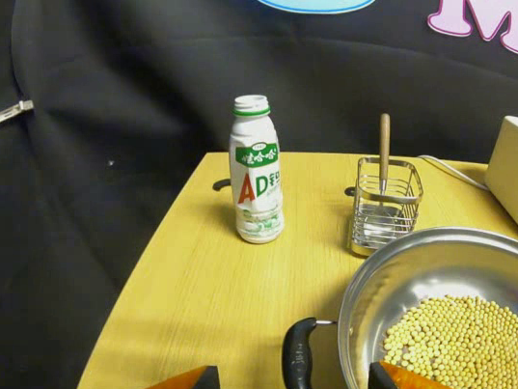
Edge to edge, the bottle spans 2.2 inches.
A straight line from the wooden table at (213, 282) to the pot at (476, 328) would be 11.4 inches long.
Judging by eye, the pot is 10.5 inches from the camera.
